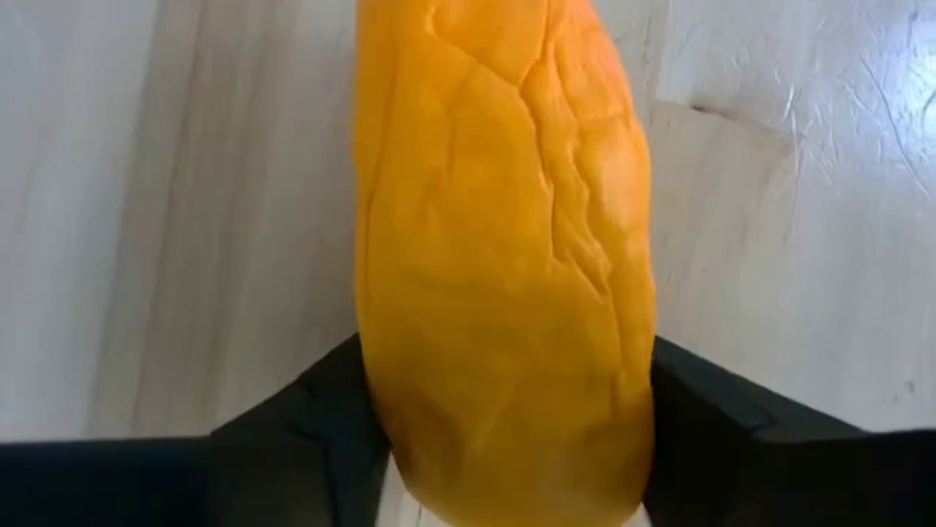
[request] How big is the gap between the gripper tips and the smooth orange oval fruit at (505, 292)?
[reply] I estimate 1.8 in.
